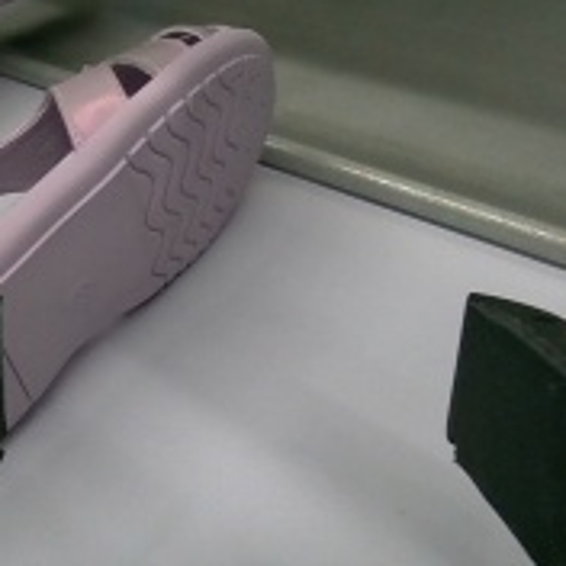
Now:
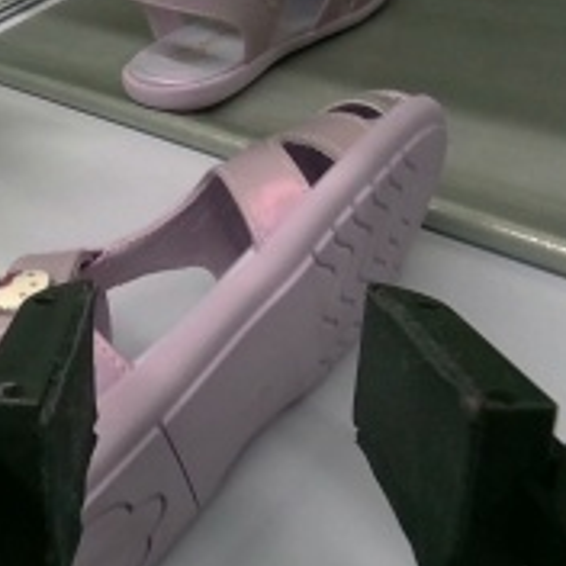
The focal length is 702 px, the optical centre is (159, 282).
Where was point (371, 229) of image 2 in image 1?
[189, 144]
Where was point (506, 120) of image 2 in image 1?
[352, 74]
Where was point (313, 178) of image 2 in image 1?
[132, 92]
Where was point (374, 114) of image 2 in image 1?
[195, 39]
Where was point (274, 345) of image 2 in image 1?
[94, 243]
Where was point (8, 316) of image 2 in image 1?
out of view
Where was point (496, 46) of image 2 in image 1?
[353, 11]
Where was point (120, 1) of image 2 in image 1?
out of view
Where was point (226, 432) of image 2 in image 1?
[52, 326]
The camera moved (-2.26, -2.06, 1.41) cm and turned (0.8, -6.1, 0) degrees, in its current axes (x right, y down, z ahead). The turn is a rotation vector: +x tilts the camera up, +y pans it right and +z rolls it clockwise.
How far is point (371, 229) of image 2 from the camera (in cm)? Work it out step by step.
Same point in image 1: (189, 144)
Lens distortion: small
With the camera's turn undone = (189, 144) rotated by (-0.8, 6.1, 0) degrees = (264, 153)
Shift in x = 264 - 371 = -107 px
Pixels from centre = 264 - 159 = 105 px
Depth = (focal length * move right - pixels from centre * move ahead) / shift = (702 * (-2.26) - 105 * 1.41) / (-107) = (-1586.52 - 148.05) / (-107) = -1734.57 / (-107) = 16.2 cm
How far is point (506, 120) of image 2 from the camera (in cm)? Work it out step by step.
Same point in image 1: (352, 74)
Lens distortion: small
With the camera's turn undone = (352, 74) rotated by (-0.8, 6.1, 0) degrees = (434, 77)
Shift in x = 434 - 506 = -72 px
Pixels from centre = 434 - 159 = 275 px
Depth = (focal length * move right - pixels from centre * move ahead) / shift = (702 * (-2.26) - 275 * 1.41) / (-72) = (-1586.52 - 387.75) / (-72) = -1974.27 / (-72) = 27.4 cm
